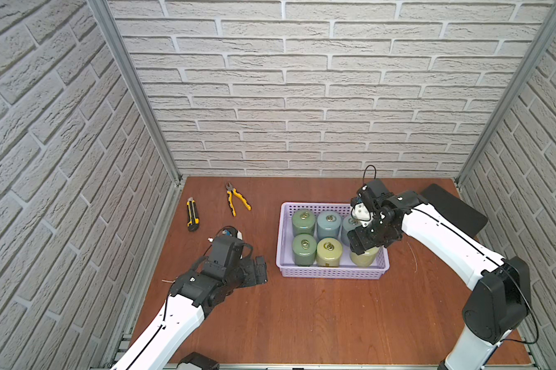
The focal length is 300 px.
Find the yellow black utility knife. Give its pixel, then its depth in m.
(193, 222), 1.068 m
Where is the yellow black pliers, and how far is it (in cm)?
(231, 190), 116.4 cm
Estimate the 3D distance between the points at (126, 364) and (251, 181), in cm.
85.8
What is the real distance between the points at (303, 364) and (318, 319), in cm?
12.3
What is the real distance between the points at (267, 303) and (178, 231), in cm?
42.4
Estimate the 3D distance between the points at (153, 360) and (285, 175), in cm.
90.4
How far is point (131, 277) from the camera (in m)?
0.962
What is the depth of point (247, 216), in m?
1.109
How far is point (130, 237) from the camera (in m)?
0.949
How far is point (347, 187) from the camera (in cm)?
121.1
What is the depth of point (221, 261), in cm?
59.5
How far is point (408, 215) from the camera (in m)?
0.588
